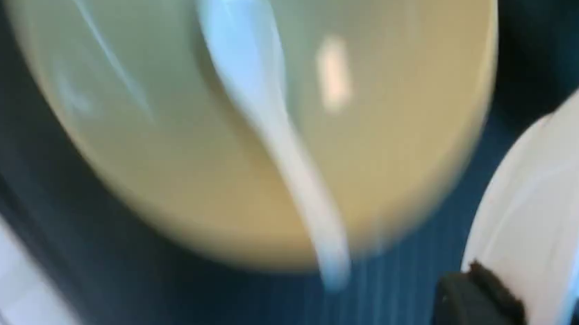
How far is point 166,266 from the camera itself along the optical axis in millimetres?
332

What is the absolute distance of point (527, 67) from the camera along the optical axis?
0.391 m

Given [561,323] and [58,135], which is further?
[58,135]

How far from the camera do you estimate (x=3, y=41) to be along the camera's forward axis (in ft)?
1.030

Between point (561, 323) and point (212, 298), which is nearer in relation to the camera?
point (561, 323)

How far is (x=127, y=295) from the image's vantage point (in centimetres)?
32.7

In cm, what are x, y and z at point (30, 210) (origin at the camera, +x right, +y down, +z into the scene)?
(-13.2, 2.5, 31.6)

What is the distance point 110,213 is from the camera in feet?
1.070

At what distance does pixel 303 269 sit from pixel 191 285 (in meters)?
0.062

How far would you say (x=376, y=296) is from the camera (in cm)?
36.1

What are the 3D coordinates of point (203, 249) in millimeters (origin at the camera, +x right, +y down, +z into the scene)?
(-46, 47, 338)

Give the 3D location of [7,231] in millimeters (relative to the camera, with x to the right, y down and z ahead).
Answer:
(-144, 36, 314)

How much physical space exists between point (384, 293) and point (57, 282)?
0.178m

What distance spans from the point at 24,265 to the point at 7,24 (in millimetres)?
124

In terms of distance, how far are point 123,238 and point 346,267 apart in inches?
4.91

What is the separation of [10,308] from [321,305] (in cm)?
16.4

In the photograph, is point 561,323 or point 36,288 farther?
point 36,288

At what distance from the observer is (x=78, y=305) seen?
0.320 metres

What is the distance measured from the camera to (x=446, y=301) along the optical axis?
0.112 m

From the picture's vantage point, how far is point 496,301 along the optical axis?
10.9cm

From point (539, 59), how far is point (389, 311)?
17.7 centimetres
